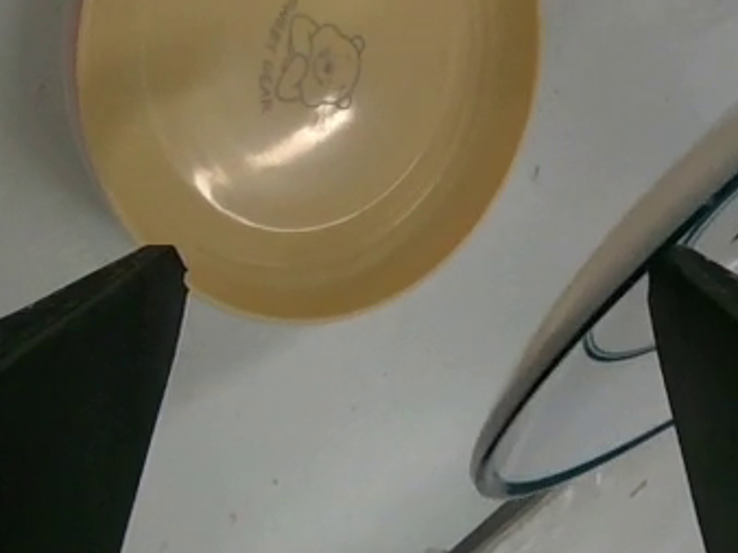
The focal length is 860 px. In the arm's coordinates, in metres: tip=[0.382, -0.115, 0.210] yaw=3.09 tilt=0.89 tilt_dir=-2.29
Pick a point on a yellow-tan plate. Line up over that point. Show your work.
Yellow-tan plate: at (308, 51)
Spot straight below the gripper: (122, 132)
Error right in the image: about 0.077 m
Error up in the image: about 0.020 m
Image right, in the arm's axes = (cos(yaw), sin(yaw)) = (cos(3.09), sin(3.09)) = (-0.999, 0.052)
Image up, in the arm's axes = (-sin(yaw), cos(yaw)) = (-0.052, -0.999)
Move = error right * image right + error up * image up = 0.077 * (-0.999, 0.052) + 0.020 * (-0.052, -0.999) = (-0.078, -0.016) m
Target = tip + move = (0.382, -0.115) + (-0.078, -0.016) = (0.304, -0.131) m
Distance to move = sqrt((-0.078)^2 + (-0.016)^2) = 0.080 m
Lined up before moving (within 0.02 m)? 0.080 >= 0.02, so no
